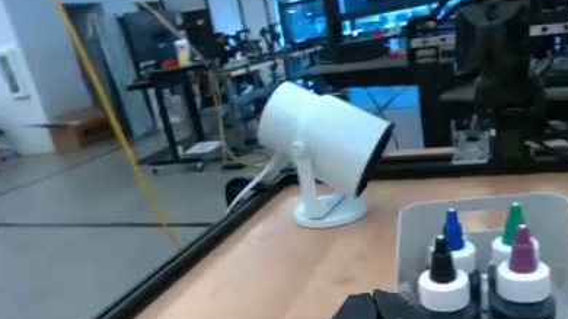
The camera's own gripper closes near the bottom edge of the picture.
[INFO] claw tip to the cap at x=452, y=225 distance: 20.4cm.
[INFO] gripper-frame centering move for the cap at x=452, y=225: 7.0cm right, 4.9cm down.
